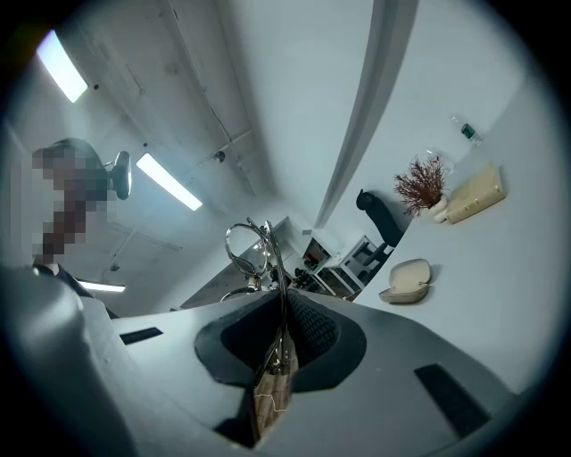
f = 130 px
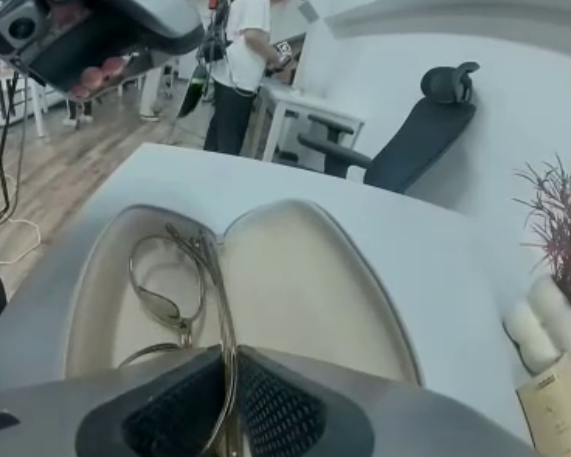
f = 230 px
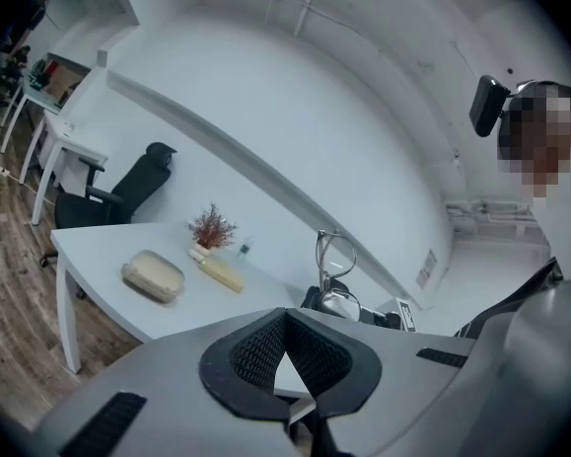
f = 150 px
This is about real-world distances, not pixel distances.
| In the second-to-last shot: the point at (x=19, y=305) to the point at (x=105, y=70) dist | 0.5 feet |
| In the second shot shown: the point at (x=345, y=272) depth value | 0.5 feet |
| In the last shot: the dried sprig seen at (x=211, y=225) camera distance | 2.1 feet |
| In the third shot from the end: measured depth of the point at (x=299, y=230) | 10.1 feet |
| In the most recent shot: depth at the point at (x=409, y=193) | 4.8 feet |
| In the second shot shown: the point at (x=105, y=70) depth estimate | 0.3 feet |
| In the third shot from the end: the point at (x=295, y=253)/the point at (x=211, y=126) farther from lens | the point at (x=295, y=253) |
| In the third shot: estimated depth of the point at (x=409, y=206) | 4.8 feet |
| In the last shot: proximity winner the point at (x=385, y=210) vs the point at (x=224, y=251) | the point at (x=224, y=251) |
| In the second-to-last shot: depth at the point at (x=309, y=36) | 6.5 feet |
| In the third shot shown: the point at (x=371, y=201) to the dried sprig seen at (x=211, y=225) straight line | 4.5 feet |
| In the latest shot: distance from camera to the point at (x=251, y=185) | 3.9 feet |
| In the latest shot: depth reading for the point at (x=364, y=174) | 4.2 feet |
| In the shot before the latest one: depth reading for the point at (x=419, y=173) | 2.6 feet |
